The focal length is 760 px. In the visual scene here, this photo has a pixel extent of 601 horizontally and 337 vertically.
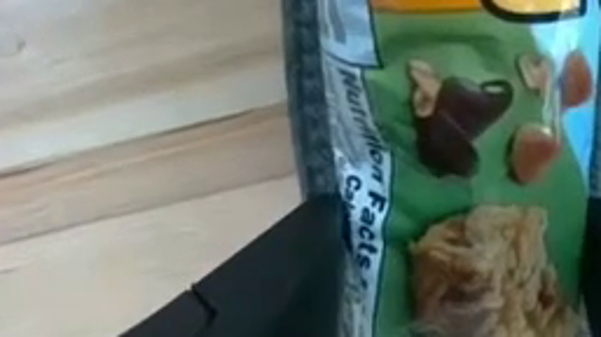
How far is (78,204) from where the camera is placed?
5.17 inches

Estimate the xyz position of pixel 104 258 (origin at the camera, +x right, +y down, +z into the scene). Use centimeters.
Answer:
(-3.3, 1.5, 13.7)

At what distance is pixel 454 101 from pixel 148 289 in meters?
0.075

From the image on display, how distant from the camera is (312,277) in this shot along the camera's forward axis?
0.273 ft

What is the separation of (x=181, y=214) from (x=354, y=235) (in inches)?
1.72

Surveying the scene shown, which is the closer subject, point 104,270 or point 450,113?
point 450,113

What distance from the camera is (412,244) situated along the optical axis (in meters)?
0.092

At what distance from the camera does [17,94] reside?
0.402 feet

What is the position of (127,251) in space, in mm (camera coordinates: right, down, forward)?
(-29, 14, 135)

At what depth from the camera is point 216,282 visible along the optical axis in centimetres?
8.0

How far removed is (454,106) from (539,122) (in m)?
0.010

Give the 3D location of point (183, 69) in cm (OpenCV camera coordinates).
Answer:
(-1.7, -1.5, 11.7)

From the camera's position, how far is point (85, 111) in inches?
4.82

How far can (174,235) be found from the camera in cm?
13.2

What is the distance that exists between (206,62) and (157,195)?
0.026m

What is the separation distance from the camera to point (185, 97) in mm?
119

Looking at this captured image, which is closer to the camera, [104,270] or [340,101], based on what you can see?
[340,101]

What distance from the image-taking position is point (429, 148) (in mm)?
87

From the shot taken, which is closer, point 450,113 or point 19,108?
point 450,113
